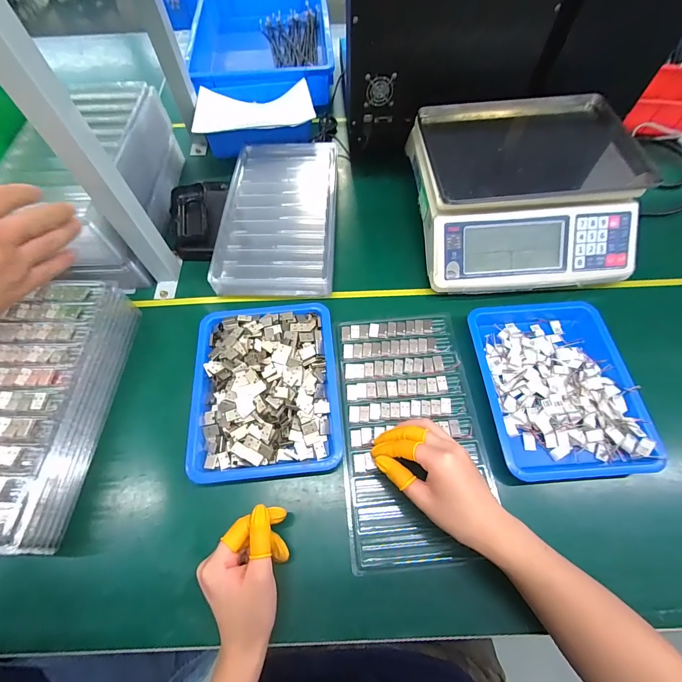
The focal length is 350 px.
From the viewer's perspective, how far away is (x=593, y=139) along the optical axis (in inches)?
20.30

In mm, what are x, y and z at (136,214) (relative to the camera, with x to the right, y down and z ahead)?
(-251, -156, 427)

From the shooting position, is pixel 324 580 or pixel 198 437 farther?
pixel 198 437

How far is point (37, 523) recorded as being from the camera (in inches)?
13.40

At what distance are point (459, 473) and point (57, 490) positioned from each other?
0.408 meters

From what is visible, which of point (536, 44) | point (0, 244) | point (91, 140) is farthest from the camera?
point (536, 44)

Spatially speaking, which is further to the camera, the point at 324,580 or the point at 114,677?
the point at 114,677

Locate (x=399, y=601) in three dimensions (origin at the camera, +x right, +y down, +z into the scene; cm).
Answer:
(5.7, 25.3, 33.8)

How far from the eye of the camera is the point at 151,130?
53.1cm

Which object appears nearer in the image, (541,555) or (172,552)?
(541,555)

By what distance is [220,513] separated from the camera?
412 millimetres

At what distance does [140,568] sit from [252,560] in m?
0.149

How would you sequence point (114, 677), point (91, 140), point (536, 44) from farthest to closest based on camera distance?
point (536, 44) → point (114, 677) → point (91, 140)

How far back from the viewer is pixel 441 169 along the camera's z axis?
1.515 ft

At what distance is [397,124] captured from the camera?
1.904 ft

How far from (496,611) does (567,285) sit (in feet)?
1.334

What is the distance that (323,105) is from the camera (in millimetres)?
694

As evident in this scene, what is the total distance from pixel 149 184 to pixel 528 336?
0.593 m

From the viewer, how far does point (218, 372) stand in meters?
0.421

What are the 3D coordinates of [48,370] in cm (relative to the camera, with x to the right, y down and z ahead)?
(-33.0, 3.3, 39.2)

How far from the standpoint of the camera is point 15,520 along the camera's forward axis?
0.325 meters

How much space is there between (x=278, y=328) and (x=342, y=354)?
0.091m

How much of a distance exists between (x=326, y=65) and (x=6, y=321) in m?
0.669
